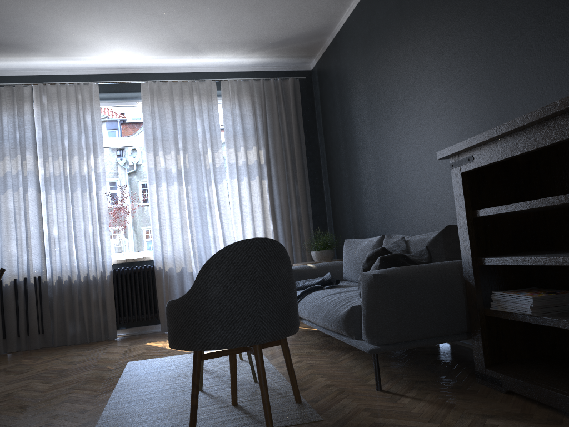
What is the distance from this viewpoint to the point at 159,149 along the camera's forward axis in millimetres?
5469

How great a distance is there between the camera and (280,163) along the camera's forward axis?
225 inches

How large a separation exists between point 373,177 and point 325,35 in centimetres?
180

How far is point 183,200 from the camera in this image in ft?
17.8

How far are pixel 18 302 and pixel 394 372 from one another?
4.07m

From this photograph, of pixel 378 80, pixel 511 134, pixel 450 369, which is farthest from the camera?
pixel 378 80

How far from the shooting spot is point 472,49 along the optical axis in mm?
2942

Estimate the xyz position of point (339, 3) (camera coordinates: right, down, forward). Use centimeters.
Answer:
(52, -204, 462)

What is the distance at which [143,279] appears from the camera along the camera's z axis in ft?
17.8

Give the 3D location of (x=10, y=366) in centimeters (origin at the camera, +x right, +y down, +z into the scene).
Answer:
(-234, 124, 421)

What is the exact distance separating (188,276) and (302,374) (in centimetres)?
270

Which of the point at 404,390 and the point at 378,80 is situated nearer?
the point at 404,390

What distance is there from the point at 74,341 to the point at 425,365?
149 inches

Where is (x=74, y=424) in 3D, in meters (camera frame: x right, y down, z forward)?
(-1.03, 1.00, 2.42)

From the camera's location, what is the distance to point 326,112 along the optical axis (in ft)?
18.7

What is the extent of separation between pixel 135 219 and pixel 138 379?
2817 mm

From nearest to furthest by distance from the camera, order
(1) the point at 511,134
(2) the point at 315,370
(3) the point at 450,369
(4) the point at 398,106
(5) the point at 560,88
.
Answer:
(1) the point at 511,134, (5) the point at 560,88, (3) the point at 450,369, (2) the point at 315,370, (4) the point at 398,106

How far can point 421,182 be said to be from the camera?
367 centimetres

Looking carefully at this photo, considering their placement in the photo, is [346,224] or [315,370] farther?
[346,224]

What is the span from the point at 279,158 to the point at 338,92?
1023 millimetres

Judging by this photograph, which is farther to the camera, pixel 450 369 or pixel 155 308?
pixel 155 308

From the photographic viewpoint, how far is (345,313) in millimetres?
2731

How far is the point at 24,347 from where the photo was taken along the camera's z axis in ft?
16.5
